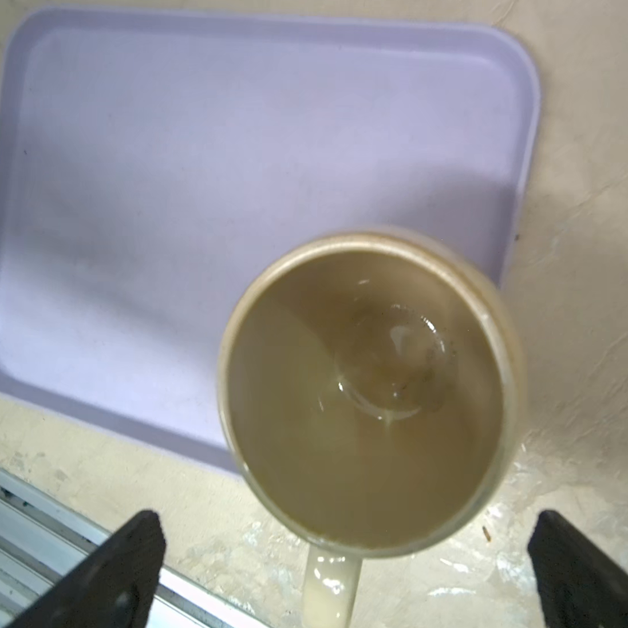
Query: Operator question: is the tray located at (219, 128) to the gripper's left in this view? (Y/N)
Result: Y
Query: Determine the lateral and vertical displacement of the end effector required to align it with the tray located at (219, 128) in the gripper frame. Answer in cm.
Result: left: 6.8 centimeters and up: 7.8 centimeters
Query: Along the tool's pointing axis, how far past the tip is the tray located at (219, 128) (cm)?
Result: approx. 17.5 centimeters
